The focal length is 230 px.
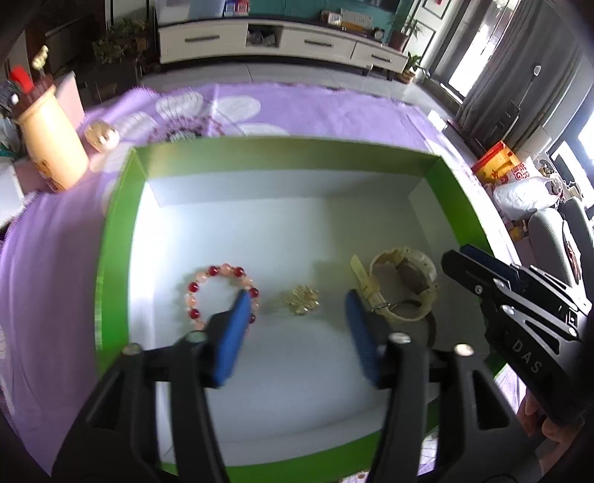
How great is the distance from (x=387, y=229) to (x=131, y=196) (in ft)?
0.748

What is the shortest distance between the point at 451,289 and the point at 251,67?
1749 millimetres

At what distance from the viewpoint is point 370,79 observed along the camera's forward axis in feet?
5.362

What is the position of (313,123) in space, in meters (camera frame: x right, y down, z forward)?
(0.023, -0.155, 0.291)

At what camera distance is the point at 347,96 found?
0.365 m

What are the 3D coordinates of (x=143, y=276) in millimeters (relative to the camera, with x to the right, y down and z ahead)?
(-112, 30, 138)

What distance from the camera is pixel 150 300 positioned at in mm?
142

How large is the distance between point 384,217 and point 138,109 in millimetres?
382

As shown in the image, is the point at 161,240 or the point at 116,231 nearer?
the point at 116,231

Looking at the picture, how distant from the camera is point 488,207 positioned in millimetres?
306

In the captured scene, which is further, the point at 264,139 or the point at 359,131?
the point at 359,131

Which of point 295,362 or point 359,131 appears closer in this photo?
point 295,362

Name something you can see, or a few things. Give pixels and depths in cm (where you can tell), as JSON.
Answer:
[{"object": "cream wristwatch", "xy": [404, 288], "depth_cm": 19.1}, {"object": "thin black ring", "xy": [431, 328]}, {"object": "green box", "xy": [114, 237], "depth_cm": 10.0}, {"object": "small gold brooch", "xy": [303, 299], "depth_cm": 15.9}, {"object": "beige pen holder", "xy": [51, 148]}]

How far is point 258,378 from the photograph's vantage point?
0.137 m

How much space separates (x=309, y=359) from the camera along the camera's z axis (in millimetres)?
151

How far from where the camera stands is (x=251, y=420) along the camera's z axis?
120 mm

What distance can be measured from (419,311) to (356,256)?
75mm

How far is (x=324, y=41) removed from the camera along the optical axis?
124.9 centimetres
